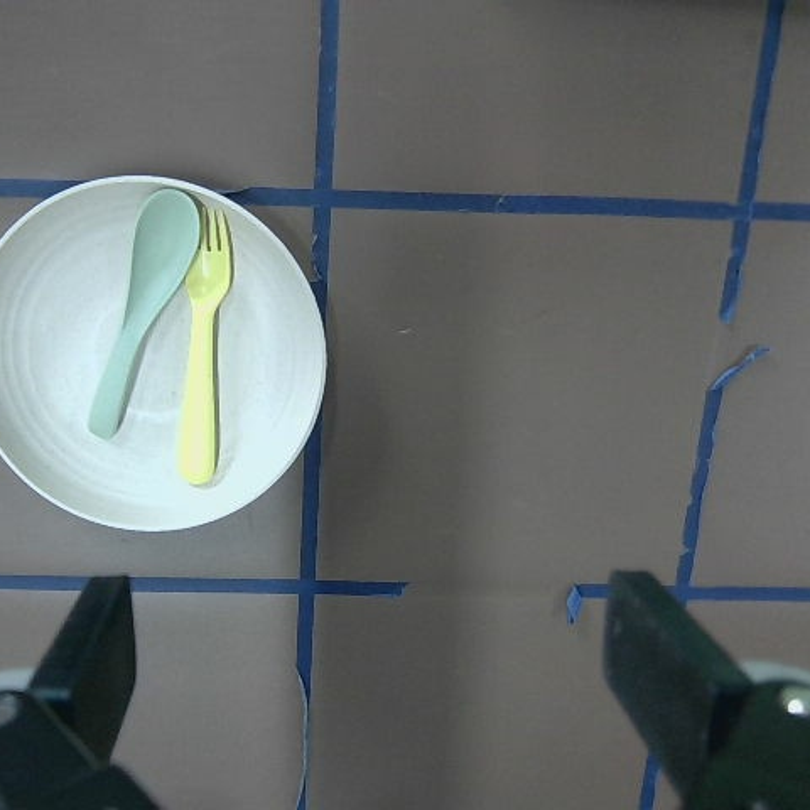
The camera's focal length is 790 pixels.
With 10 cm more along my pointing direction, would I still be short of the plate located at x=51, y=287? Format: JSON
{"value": true}
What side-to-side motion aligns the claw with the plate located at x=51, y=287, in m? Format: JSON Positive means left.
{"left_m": 0.165}
